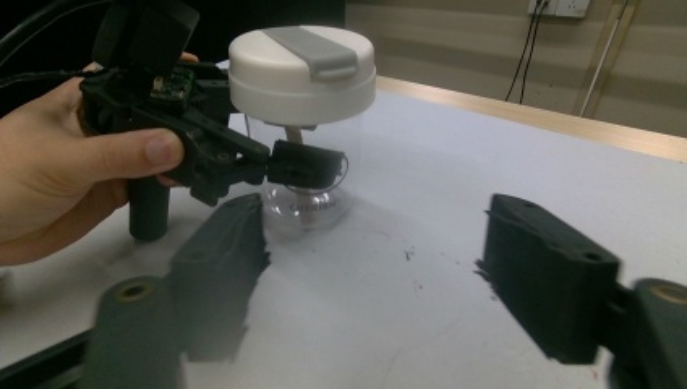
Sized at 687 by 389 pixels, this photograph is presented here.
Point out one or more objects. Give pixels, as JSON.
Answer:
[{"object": "clear jar", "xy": [303, 198]}]

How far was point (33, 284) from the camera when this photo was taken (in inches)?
8.28

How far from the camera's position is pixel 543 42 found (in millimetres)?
1225

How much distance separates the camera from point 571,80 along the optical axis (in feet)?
4.076

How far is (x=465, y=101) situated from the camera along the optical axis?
46.4cm

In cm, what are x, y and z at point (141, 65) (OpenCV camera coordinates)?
(-9.3, -5.9, 16.2)

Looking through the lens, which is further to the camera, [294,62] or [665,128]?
[665,128]

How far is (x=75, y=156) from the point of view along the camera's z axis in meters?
0.146

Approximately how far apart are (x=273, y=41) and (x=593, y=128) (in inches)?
14.65

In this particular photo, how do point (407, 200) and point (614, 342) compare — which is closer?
point (614, 342)

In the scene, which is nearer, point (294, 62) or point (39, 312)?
point (294, 62)

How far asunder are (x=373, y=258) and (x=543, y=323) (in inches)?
5.65

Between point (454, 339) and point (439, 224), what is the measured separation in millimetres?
86

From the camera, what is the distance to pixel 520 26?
1.234m

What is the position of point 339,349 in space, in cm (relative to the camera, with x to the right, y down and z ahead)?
(-0.2, 7.5, 17.0)

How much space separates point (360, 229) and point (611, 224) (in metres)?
0.169

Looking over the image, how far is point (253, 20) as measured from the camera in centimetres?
97.3

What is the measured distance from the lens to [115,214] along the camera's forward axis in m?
0.262
